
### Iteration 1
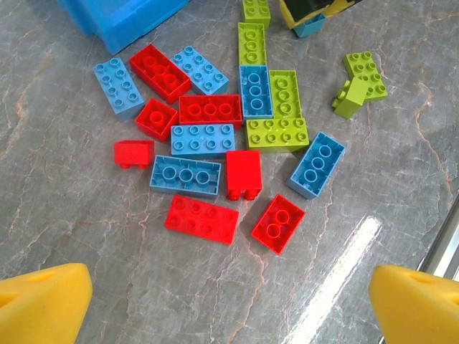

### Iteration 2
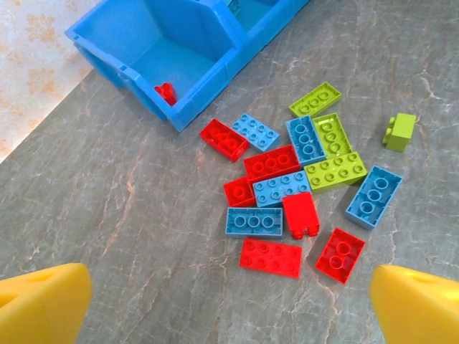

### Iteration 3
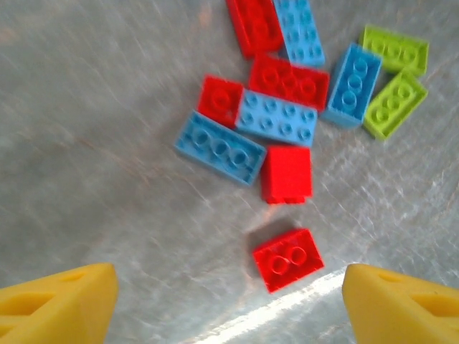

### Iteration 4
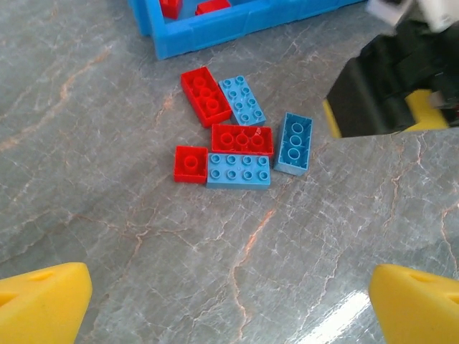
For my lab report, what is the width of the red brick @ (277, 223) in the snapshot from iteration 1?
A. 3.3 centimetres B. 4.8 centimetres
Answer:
A
